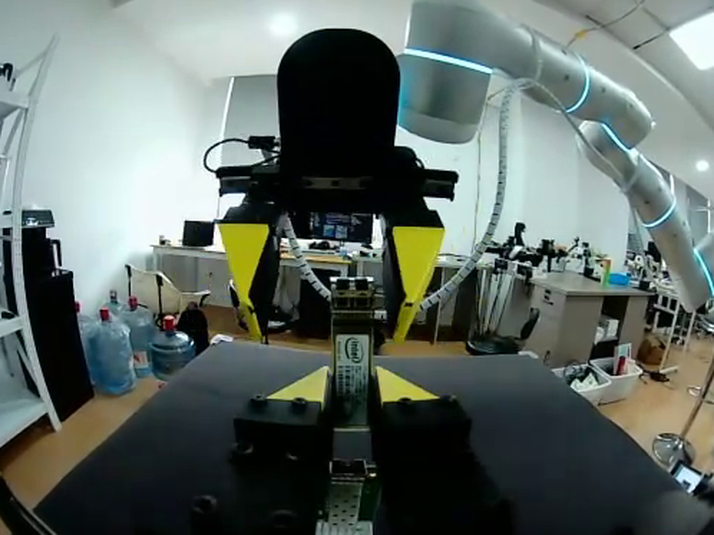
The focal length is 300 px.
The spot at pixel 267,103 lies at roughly 2.70 m from the camera.
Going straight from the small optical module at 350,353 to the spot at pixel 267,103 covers 3.26 m.
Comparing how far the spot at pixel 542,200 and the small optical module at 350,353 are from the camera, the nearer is the small optical module at 350,353.
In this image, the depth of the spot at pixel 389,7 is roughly 1.49 m.
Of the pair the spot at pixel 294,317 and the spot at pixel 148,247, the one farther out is the spot at pixel 294,317.
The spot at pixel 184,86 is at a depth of 2.23 m.
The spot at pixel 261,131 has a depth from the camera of 2.75 m.
